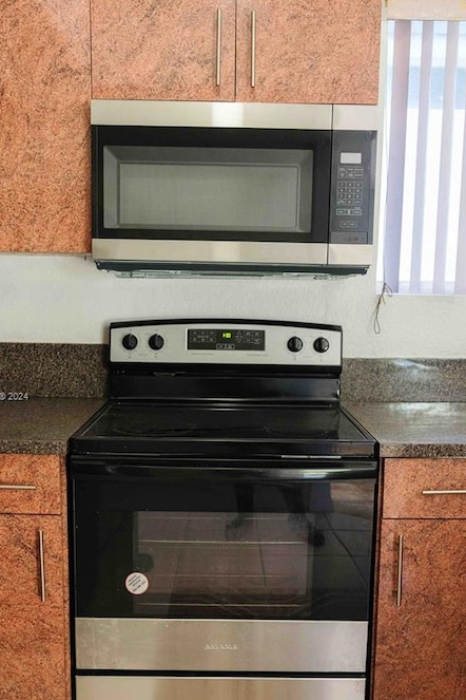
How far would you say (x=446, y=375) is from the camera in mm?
2309

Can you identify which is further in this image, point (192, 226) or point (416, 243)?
point (416, 243)

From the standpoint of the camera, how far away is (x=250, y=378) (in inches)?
87.6

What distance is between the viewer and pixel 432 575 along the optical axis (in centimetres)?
178

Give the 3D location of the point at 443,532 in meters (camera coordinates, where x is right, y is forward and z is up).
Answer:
(0.53, 1.77, -0.46)

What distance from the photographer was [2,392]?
229 centimetres

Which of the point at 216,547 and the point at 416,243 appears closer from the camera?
the point at 216,547

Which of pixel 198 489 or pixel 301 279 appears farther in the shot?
pixel 301 279

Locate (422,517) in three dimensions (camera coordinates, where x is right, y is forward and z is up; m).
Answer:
(0.47, 1.76, -0.42)

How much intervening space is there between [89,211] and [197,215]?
1.00ft

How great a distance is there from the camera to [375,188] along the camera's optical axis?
2.17m

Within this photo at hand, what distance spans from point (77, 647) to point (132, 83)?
148cm

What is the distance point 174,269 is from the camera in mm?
2048

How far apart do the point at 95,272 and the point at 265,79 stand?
0.78 meters

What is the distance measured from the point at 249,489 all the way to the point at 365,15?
128cm

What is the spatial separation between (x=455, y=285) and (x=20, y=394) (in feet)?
4.73

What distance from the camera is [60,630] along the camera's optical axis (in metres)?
1.78

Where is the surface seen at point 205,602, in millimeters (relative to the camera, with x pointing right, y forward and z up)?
(-71, 1775, -638)

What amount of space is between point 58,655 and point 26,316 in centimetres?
106

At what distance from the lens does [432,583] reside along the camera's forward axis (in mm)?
1777

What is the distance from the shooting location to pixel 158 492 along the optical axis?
5.74 ft
